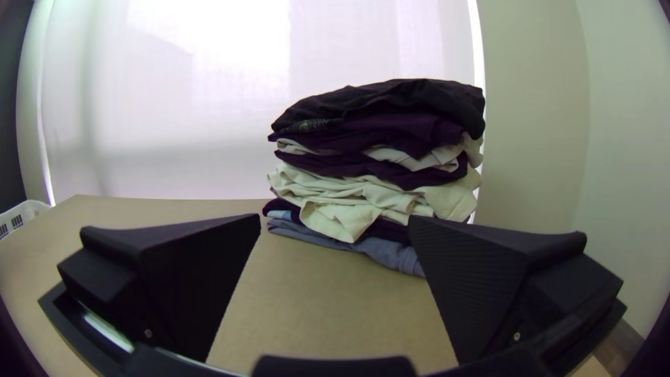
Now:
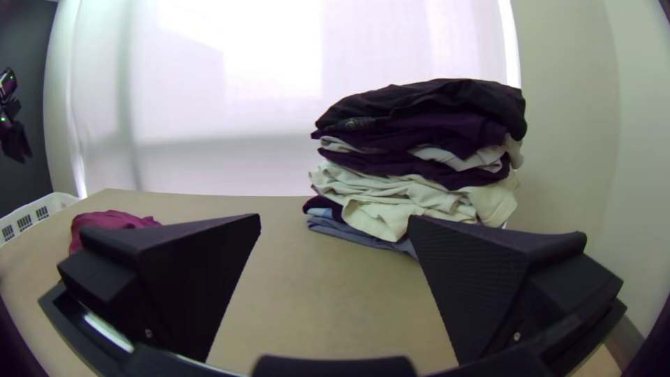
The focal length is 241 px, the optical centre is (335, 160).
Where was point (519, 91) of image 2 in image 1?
[479, 90]
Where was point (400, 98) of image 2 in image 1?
[354, 99]
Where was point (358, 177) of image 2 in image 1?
[314, 179]
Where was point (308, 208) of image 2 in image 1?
[268, 210]
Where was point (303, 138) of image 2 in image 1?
[261, 142]
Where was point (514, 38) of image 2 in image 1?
[479, 38]
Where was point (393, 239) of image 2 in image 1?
[351, 240]
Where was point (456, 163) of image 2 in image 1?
[410, 163]
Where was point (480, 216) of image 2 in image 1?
[438, 215]
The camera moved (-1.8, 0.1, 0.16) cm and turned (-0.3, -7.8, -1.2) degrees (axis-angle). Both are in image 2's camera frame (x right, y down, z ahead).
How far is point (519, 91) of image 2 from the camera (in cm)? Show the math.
Match in image 1: (479, 90)
Lens distortion: too large to triangulate
Depth ≈ 27.6 cm
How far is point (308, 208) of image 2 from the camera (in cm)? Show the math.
Match in image 1: (268, 210)
Lens distortion: small
Without the rotation = (268, 210) rotated by (0.3, 7.8, 1.2) degrees = (301, 206)
Disparity in x = 301 - 308 = -7 px, too small to triangulate
Depth ≈ 43.5 cm
